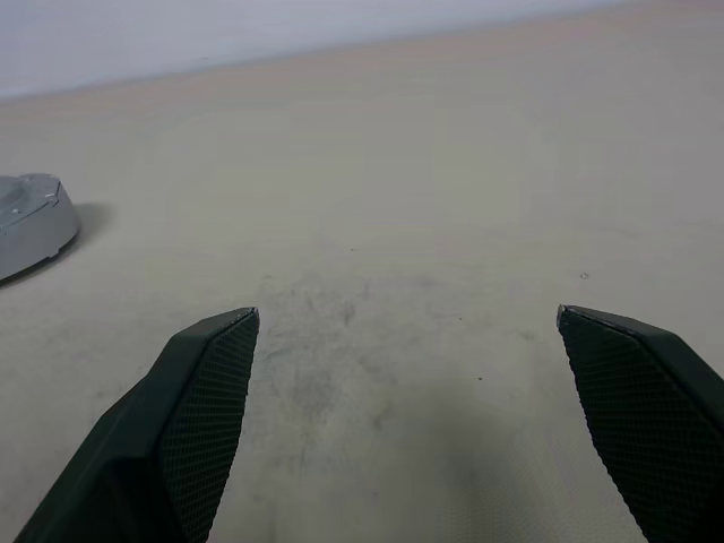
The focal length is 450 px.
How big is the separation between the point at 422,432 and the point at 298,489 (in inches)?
1.51

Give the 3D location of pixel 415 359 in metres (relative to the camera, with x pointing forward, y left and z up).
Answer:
(0.152, -0.020, -0.029)

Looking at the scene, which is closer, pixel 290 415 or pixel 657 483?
pixel 657 483

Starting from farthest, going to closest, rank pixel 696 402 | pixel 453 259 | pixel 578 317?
pixel 453 259 > pixel 578 317 > pixel 696 402

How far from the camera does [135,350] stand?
0.175 metres

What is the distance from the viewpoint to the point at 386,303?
176mm

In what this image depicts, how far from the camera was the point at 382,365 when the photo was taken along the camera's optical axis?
0.498 ft

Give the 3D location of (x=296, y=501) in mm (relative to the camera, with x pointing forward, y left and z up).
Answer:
(119, 16, -62)

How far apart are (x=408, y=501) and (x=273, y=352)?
0.073m

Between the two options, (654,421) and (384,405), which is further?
(384,405)

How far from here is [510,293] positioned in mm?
169

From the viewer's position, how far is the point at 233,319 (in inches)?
3.55

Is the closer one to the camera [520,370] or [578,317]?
[578,317]

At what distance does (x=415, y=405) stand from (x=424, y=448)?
0.048ft

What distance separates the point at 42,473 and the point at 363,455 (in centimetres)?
10.0

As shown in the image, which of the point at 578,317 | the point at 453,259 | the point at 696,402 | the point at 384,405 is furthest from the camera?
the point at 453,259

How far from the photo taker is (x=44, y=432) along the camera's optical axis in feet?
0.488

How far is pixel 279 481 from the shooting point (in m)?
0.124

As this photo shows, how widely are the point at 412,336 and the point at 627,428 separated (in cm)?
8.7

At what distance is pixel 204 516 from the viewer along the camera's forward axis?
0.070 metres

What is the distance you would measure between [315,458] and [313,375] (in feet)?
0.102

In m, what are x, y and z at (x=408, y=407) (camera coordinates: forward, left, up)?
(0.137, -0.016, -0.042)

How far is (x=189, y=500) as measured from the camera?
66 millimetres
